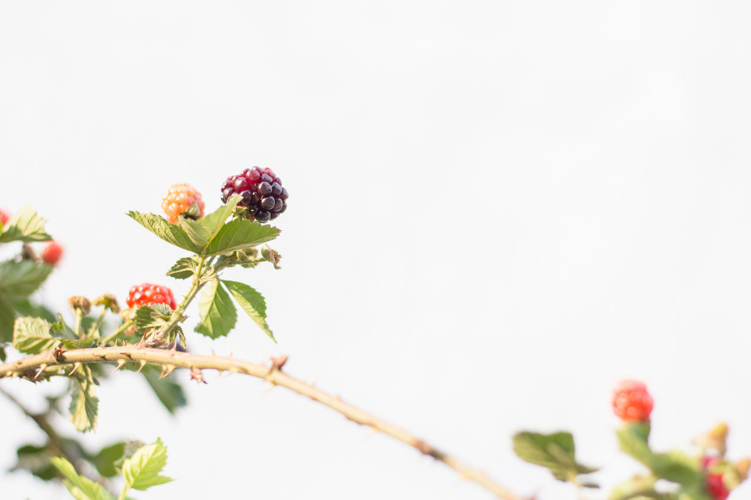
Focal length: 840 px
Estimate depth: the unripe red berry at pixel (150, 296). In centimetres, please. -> Approx. 26.4 cm.
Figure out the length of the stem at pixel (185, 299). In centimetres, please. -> Approx. 2.4 cm.
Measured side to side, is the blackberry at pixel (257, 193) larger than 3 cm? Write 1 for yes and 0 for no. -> 0
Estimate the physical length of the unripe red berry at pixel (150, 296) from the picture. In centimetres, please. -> Approx. 1.5 cm.
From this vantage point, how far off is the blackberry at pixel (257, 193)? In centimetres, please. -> Approx. 23.6 cm.
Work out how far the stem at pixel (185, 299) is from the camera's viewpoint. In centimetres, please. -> Approx. 22.0 cm.
